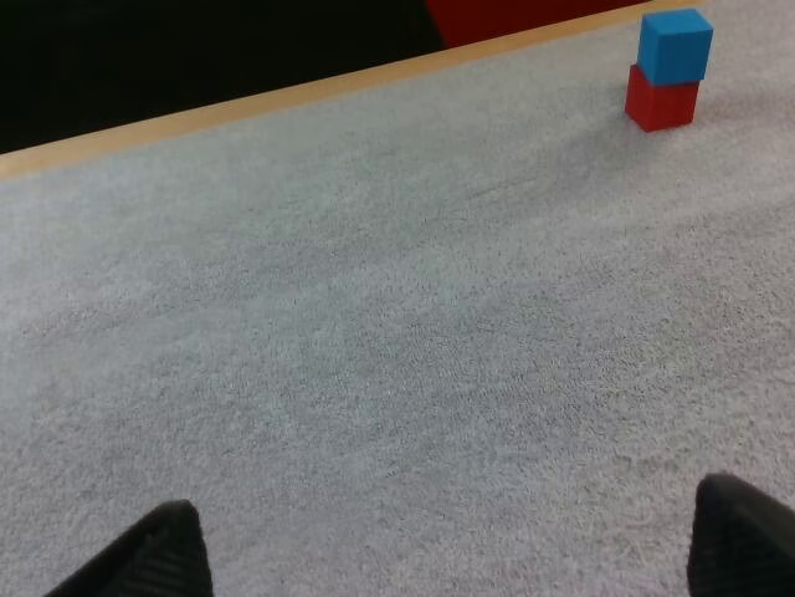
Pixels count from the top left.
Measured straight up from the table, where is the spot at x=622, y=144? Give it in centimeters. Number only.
0.0
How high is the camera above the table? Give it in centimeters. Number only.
31.5
